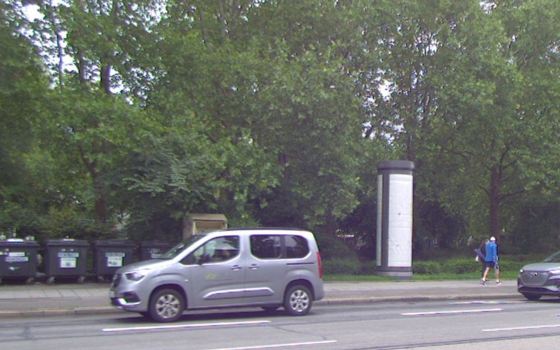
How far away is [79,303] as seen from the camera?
13.7 m

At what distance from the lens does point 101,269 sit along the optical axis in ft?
63.1

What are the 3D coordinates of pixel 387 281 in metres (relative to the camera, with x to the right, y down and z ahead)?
(3.72, 3.51, 20.25)

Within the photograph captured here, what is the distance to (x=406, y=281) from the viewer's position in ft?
65.4

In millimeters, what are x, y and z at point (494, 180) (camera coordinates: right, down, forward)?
(12833, 297, 34784)

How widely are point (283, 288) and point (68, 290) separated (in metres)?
6.41

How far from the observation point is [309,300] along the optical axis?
12828 mm

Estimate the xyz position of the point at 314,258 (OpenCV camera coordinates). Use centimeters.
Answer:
(77, 175, 1298)

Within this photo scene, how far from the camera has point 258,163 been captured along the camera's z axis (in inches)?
788

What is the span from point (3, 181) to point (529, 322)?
18.0 metres

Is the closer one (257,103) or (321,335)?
(321,335)

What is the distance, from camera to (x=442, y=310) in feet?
41.5

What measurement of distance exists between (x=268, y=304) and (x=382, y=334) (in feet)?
18.1

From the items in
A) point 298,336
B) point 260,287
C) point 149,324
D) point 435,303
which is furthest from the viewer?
point 435,303

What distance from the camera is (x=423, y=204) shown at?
3383 centimetres

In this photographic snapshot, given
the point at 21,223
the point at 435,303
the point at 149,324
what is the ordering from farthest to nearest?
1. the point at 21,223
2. the point at 435,303
3. the point at 149,324

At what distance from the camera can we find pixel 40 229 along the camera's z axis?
22.1 metres

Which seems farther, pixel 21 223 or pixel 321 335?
pixel 21 223

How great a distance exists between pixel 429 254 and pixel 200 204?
13641 millimetres

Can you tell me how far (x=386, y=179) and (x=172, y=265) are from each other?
42.1 ft

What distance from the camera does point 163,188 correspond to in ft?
64.4

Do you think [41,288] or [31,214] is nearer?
[41,288]

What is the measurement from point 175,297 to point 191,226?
7856 mm
